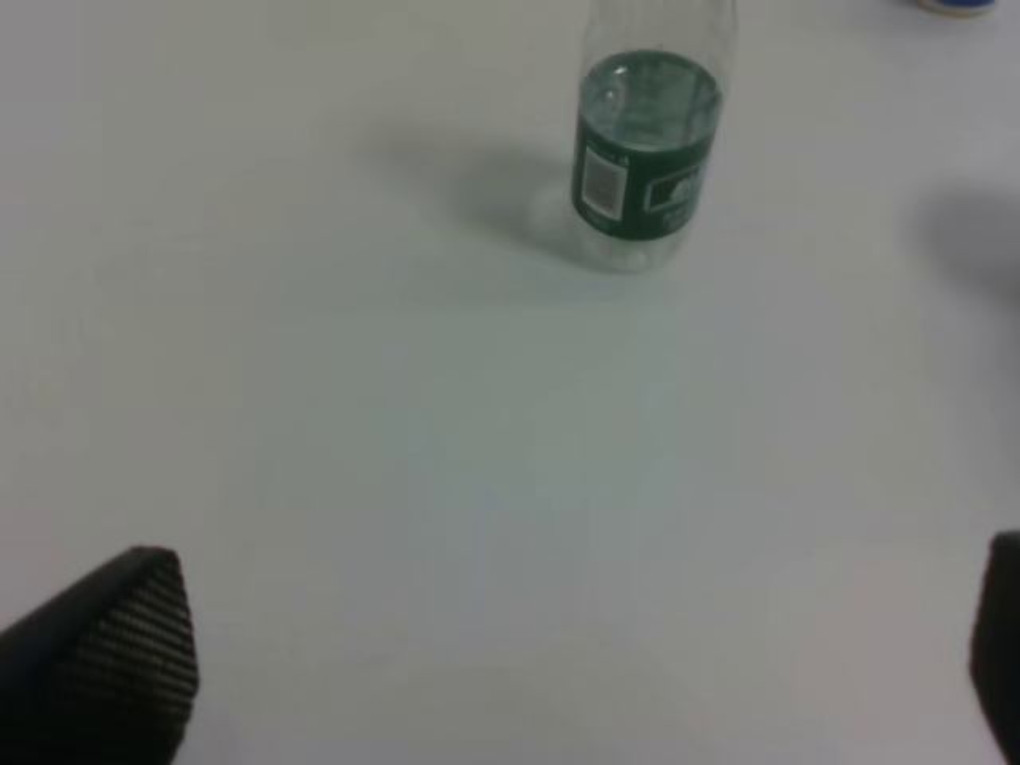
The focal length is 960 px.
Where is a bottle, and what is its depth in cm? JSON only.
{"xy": [657, 54], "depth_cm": 32.5}
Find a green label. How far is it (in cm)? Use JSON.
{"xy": [635, 192], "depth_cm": 35.6}
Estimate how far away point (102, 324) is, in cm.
38.0
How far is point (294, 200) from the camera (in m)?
0.422
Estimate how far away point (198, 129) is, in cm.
44.6
